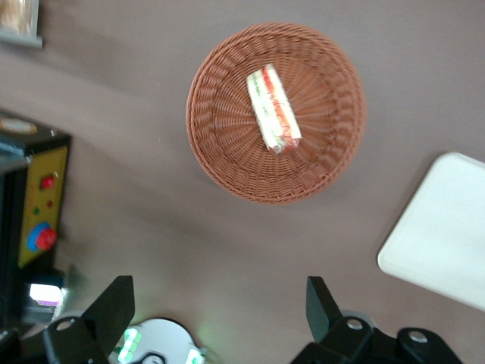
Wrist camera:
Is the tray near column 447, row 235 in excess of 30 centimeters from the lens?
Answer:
Yes.
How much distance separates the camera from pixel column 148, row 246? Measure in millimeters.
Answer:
646 millimeters.
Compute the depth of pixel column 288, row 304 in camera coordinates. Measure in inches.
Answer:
26.0 inches.
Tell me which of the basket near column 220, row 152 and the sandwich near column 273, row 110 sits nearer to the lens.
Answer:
The sandwich.
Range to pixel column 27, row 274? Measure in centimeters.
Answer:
59.2 centimeters.
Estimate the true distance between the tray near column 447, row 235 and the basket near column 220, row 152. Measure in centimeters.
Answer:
47.8 centimeters.
